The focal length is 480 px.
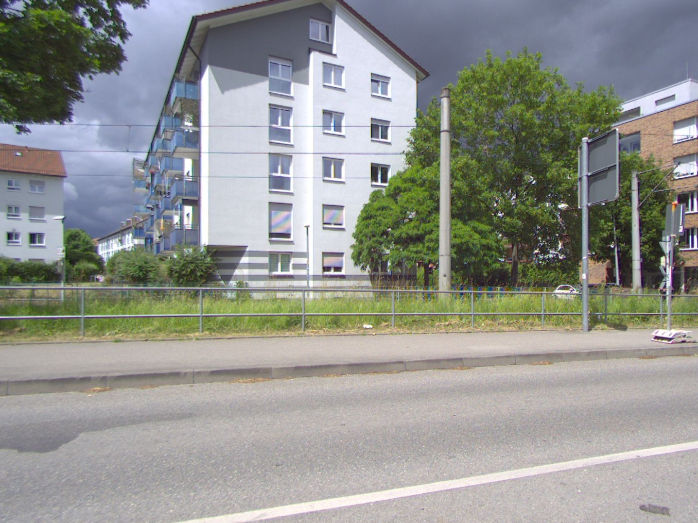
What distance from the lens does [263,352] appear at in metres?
7.44

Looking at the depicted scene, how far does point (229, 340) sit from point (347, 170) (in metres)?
21.8

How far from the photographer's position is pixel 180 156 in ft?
119

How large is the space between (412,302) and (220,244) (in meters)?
17.6

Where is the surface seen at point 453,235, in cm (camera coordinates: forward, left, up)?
(2334, -513, 123)

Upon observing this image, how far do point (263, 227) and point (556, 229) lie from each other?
663 inches

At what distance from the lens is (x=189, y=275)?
25826 mm

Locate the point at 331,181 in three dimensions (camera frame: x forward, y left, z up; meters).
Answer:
(28.67, 1.01, 4.57)

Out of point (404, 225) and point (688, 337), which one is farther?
point (404, 225)

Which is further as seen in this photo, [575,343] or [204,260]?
[204,260]

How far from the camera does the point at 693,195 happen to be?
119ft

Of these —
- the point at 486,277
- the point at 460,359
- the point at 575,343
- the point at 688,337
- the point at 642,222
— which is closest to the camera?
the point at 460,359

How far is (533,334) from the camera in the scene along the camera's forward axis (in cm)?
974

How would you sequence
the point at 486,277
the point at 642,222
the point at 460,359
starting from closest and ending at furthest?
1. the point at 460,359
2. the point at 642,222
3. the point at 486,277

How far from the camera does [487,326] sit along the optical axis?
35.8 ft

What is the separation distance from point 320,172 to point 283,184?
2291 millimetres

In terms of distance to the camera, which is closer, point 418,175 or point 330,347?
point 330,347

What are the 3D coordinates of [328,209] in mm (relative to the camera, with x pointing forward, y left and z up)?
(28599, 1212, 2990)

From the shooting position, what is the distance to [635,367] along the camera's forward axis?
7.47 m

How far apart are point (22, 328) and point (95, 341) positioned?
6.74ft

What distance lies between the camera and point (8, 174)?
52.0 metres

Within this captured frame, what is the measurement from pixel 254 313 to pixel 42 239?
53.3 m

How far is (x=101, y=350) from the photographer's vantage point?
24.2ft
